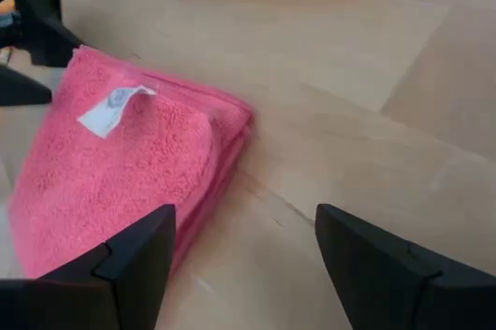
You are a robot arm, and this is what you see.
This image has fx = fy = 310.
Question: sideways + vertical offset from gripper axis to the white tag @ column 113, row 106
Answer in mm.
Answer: Left 74 mm, up 25 mm.

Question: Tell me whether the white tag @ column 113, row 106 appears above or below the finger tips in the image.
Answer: Above.

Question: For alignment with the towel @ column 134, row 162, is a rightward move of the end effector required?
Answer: No.

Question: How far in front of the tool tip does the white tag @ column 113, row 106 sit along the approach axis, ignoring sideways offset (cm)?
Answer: Around 7.9 cm.

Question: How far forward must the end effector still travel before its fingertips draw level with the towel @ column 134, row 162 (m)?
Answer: Around 0.060 m.

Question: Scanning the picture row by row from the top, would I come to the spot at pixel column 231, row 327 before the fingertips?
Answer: No.

